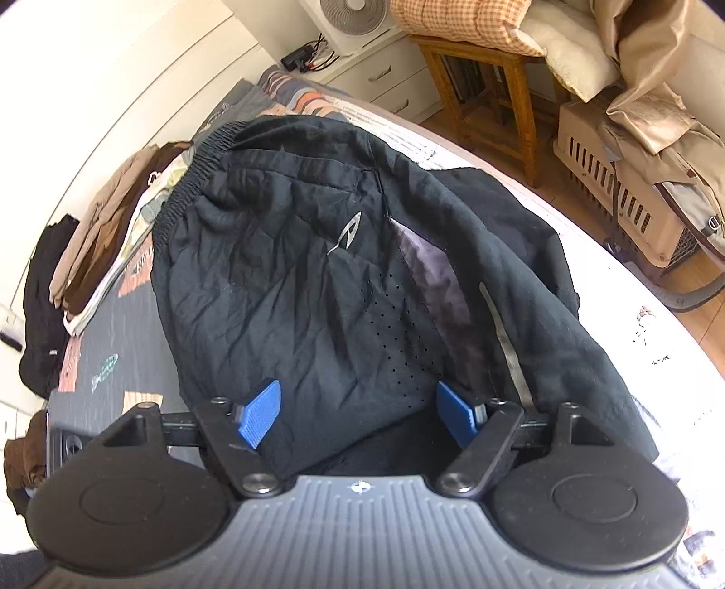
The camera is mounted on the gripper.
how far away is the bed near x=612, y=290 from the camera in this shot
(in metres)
The depth is 0.288 metres.
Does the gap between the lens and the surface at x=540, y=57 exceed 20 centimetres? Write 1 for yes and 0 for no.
1
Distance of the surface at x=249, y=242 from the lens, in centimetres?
Roughly 23.3 centimetres.
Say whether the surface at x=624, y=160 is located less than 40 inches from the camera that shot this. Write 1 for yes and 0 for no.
1
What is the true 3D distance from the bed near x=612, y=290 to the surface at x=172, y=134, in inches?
roughly 51.3 inches
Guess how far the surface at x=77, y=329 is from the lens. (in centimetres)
Close to 82.4 centimetres.
